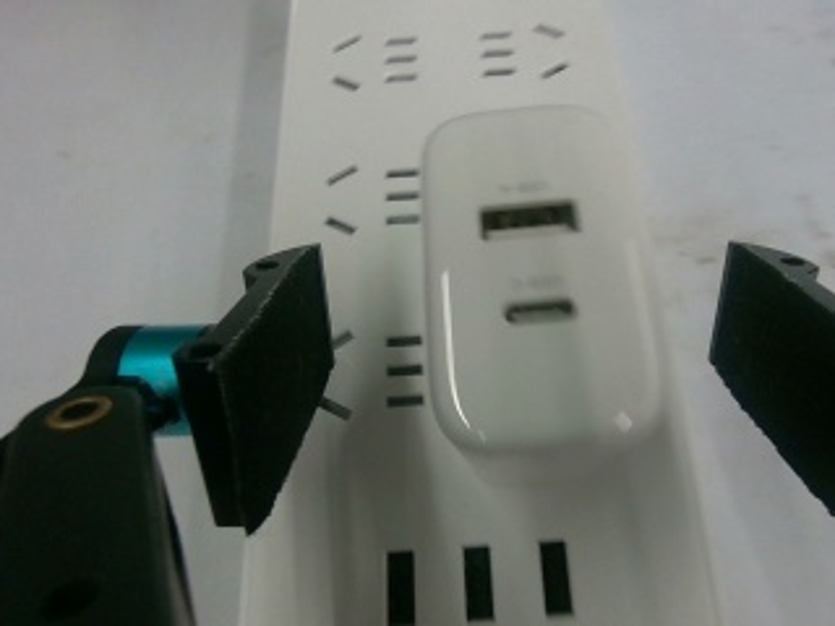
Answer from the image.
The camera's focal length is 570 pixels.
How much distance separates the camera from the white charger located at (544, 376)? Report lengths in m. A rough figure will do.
0.11
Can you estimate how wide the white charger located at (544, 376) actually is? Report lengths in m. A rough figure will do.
0.05
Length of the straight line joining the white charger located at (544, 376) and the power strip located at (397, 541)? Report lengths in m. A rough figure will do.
0.04
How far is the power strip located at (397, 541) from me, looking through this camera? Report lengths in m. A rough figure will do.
0.10
